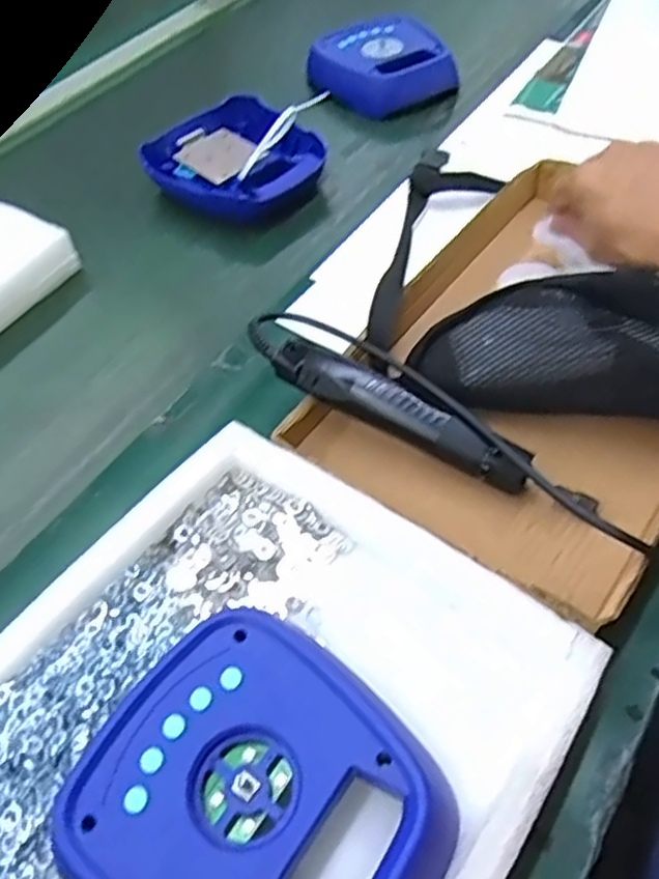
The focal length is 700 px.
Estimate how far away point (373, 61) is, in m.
0.856
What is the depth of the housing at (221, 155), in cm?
77.3
